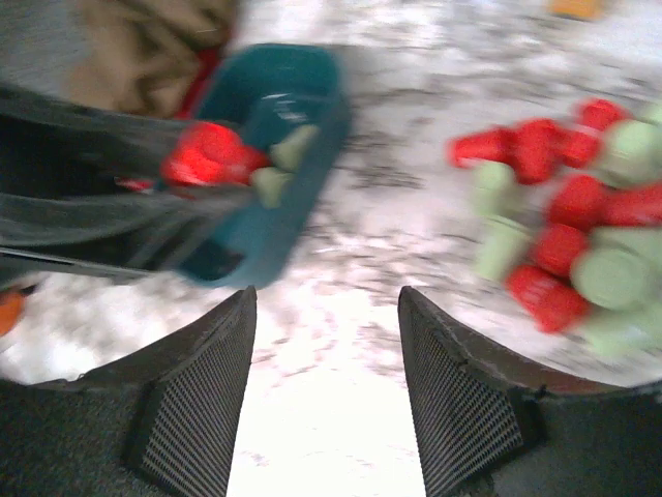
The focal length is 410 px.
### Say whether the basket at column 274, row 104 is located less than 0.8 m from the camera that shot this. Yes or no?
yes

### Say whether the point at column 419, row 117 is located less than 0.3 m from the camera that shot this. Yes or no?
no

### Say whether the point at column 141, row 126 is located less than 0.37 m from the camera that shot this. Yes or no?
yes

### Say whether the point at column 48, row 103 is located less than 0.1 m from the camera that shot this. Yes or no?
no

